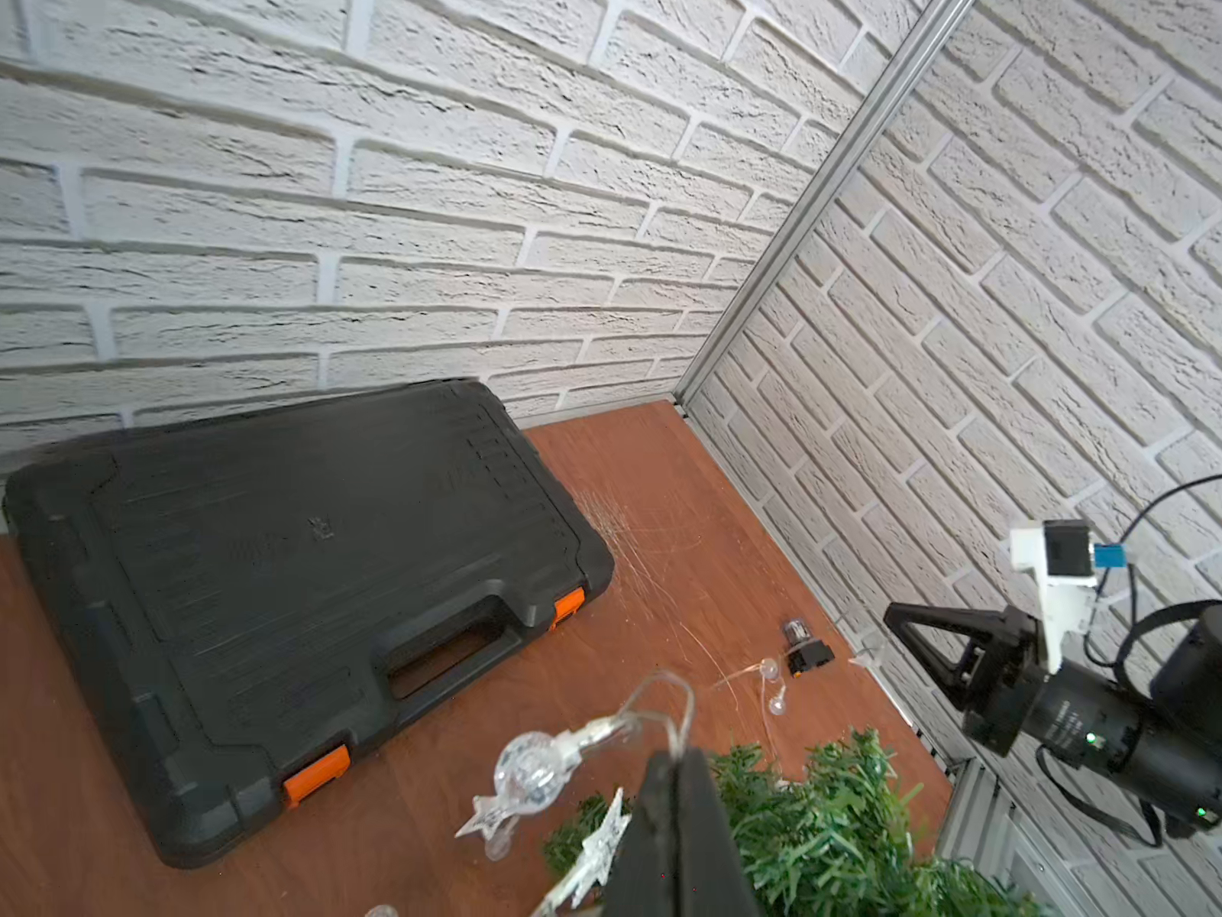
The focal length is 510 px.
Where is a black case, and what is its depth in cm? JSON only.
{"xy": [261, 555], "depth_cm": 38.2}
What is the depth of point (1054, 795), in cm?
71.2
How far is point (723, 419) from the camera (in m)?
0.941
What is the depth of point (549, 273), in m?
0.570
